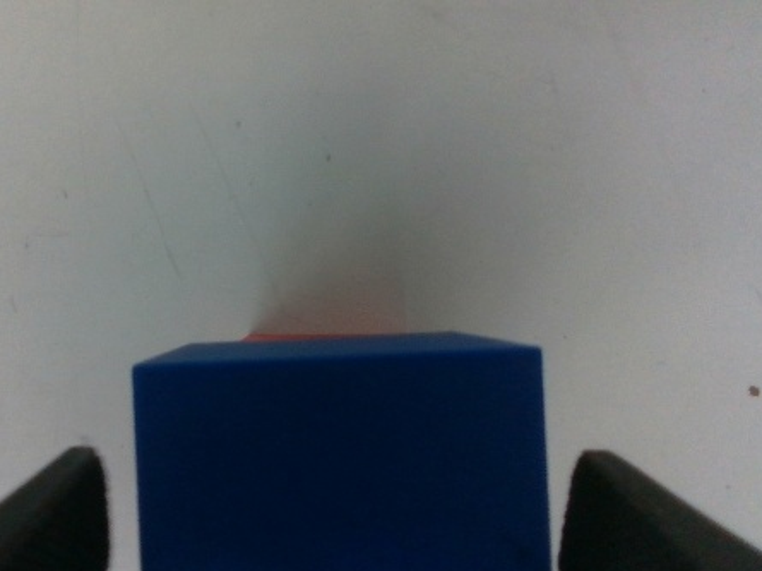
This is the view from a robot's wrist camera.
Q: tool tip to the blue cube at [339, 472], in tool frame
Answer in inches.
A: 0.1 to the right; 0.1 up; 0.4 forward
